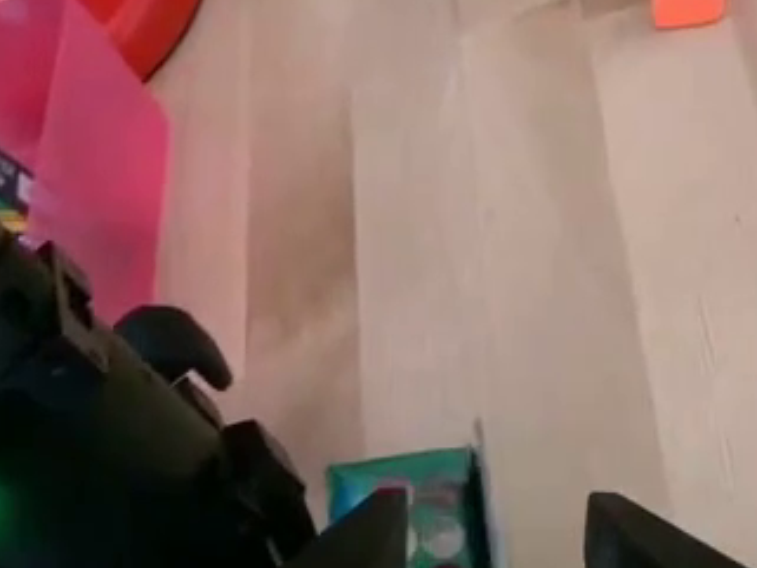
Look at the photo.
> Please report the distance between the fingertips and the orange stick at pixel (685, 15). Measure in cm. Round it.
The distance from the fingertips to the orange stick at pixel (685, 15) is 22 centimetres.
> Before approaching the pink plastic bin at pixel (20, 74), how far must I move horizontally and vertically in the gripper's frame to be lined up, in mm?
Aligning the claw with the pink plastic bin at pixel (20, 74) in the gripper's own frame takes 182 millimetres left and 72 millimetres up.
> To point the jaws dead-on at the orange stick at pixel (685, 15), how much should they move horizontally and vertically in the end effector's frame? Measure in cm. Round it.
In the tool frame, pointing the fingers straight at the orange stick at pixel (685, 15) calls for a shift of 8 centimetres right and 9 centimetres up.
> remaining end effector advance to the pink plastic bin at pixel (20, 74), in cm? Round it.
The pink plastic bin at pixel (20, 74) lies ahead of the gripper tips, along the gripper axis, by 25 centimetres.
